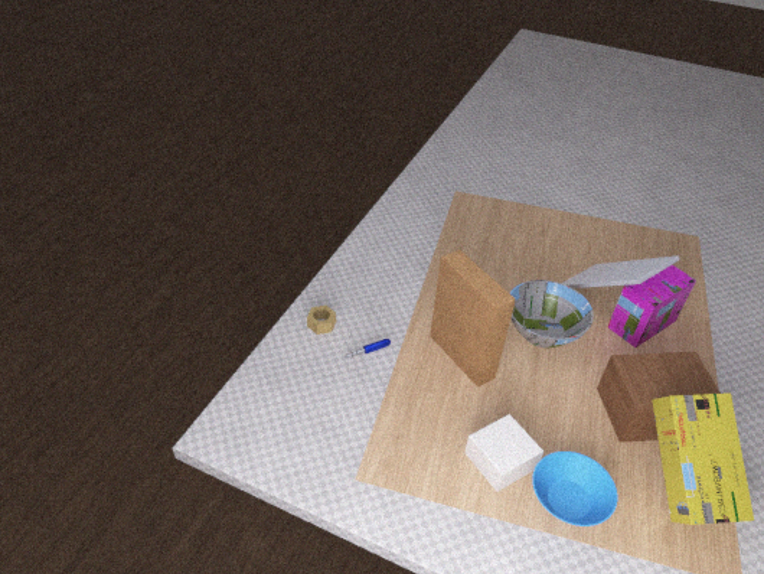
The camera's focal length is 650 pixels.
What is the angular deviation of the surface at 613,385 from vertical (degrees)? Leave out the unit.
0
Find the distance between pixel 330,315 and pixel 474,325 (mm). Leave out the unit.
229
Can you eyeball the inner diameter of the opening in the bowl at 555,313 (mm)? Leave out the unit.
119
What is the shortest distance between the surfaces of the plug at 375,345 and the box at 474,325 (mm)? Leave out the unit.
62
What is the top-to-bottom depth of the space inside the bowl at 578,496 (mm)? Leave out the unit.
27
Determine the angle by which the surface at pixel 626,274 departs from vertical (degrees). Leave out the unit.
50
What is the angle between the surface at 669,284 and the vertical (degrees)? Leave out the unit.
89
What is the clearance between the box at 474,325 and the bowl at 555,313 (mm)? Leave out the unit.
59
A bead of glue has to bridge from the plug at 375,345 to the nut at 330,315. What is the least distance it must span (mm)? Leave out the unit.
54
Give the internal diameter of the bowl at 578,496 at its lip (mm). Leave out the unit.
93
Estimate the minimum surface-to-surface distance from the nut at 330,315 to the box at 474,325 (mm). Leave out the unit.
143
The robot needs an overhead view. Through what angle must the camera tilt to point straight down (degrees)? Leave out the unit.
48
